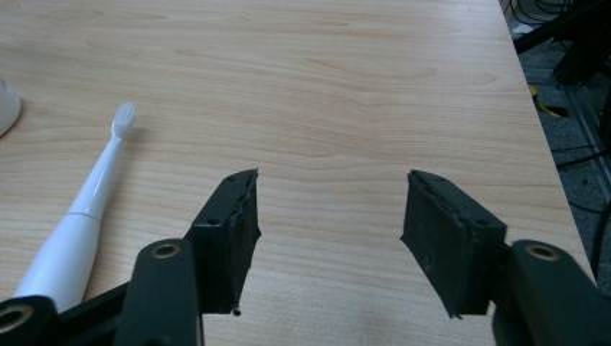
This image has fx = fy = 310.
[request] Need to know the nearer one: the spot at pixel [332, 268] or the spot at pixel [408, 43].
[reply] That's the spot at pixel [332, 268].
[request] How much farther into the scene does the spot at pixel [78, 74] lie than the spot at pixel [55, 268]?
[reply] The spot at pixel [78, 74] sits 11.6 cm further back.
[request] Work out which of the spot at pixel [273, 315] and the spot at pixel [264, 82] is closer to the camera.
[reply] I'd say the spot at pixel [273, 315].
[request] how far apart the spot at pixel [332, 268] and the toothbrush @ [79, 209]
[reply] The distance is about 13.3 cm.
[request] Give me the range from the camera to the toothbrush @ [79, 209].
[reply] About 16.1 cm from the camera.
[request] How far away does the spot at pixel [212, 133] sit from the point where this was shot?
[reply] The camera is 20.9 cm from the spot at pixel [212, 133].
